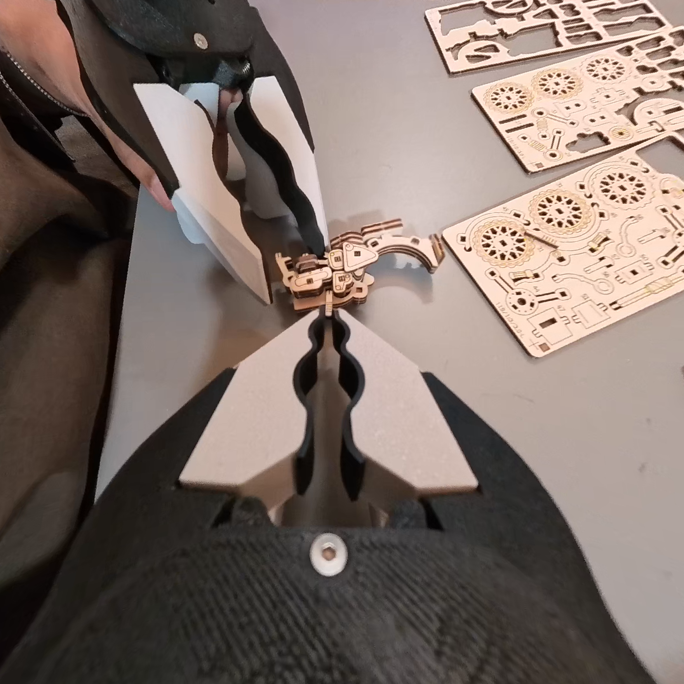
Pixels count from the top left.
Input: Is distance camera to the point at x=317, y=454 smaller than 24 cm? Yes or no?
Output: Yes.
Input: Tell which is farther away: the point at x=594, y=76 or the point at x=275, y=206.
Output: The point at x=594, y=76.
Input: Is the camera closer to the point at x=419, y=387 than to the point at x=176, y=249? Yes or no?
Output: Yes.
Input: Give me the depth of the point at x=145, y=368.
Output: About 18 cm.
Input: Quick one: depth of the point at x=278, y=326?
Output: About 18 cm.
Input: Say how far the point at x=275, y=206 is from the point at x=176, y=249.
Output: About 8 cm.
